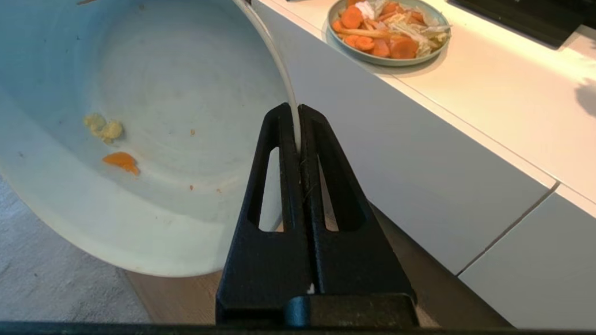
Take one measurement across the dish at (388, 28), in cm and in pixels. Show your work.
Real span ≈ 19.1 cm
Opposite edges: (327, 25), (450, 32)
Apparent span = sqrt((450 - 327)^2 + (32 - 25)^2) = 123 px
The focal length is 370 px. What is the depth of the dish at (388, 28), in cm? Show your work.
Depth = focal length * real span / apparent span = 370 * 19.1 / 123 = 57.5 cm
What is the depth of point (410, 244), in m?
0.822
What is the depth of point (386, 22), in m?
0.585
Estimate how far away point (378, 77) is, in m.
0.566
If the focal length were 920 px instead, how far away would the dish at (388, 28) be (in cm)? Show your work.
Depth = focal length * real span / apparent span = 920 * 19.1 / 123 = 142.9 cm
